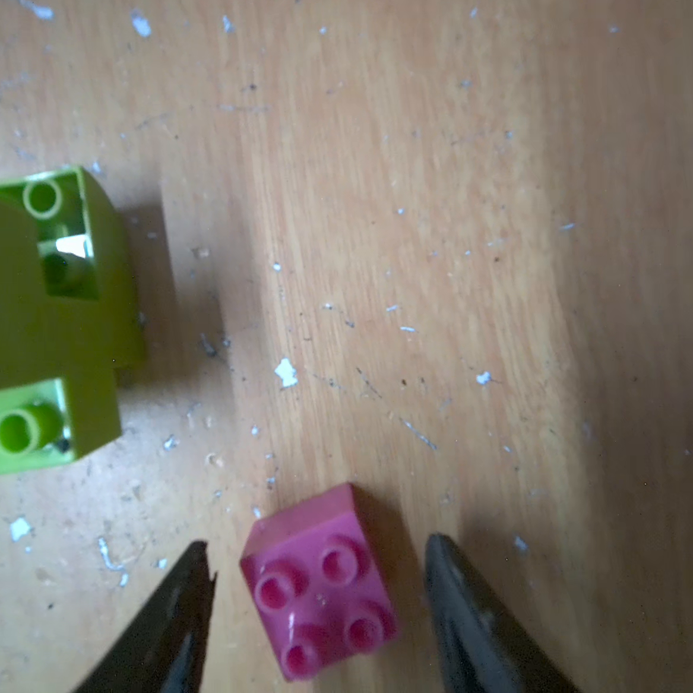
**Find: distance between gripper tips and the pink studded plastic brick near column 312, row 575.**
0.1 in

